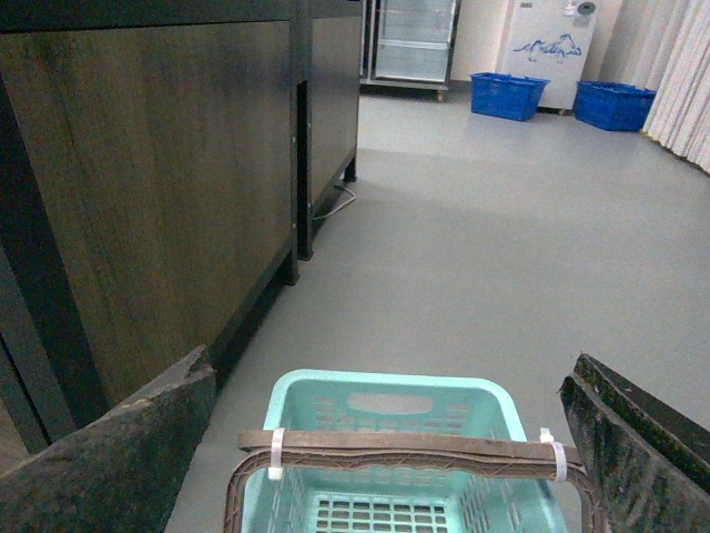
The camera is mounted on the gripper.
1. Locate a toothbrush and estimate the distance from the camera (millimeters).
This image doesn't seem to have a toothbrush in it.
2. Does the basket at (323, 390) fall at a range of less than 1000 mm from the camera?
Yes.
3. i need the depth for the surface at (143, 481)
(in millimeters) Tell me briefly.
Approximately 74 mm.
